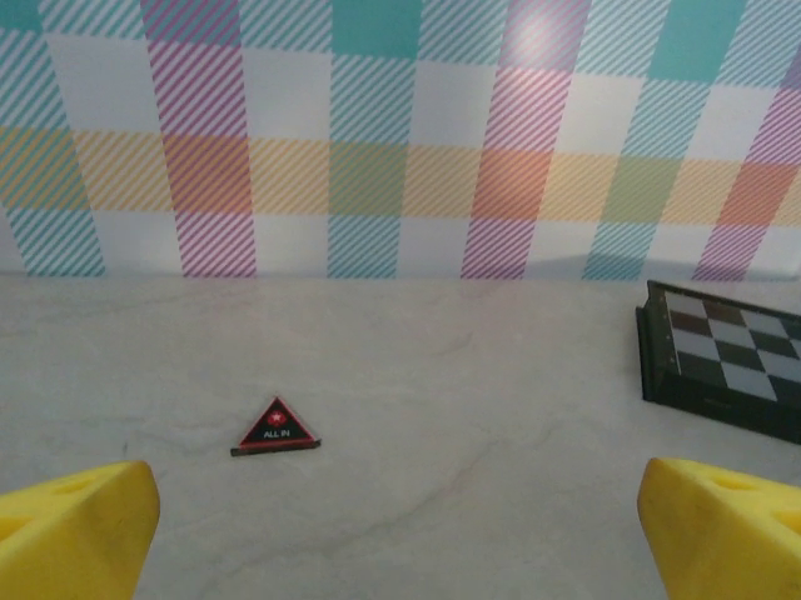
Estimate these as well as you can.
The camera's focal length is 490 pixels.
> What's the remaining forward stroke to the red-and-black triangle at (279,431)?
The red-and-black triangle at (279,431): 24.1 cm.
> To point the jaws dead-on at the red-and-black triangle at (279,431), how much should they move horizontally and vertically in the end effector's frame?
You'd move 9.2 cm left and 19.5 cm down.
